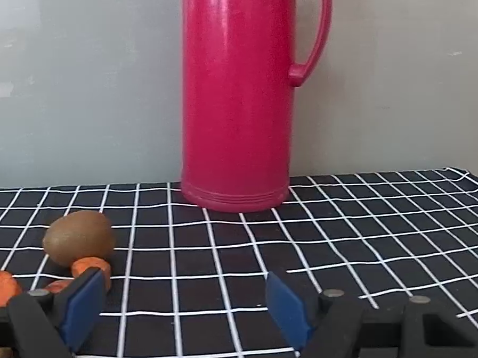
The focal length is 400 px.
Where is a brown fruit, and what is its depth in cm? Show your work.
Pixel: (75, 236)
Opposite edges: (72, 212), (82, 257)
Size in pixels = √((82 − 72)² + (257 − 212)²) = 46 px
Actual size ≈ 3.9 cm
Distance from the camera = focal length × actual size / size in pixels = 400 × 3.9 / 46 = 33.9 cm
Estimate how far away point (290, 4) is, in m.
0.388
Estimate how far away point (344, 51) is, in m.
0.513
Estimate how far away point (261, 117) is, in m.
0.417
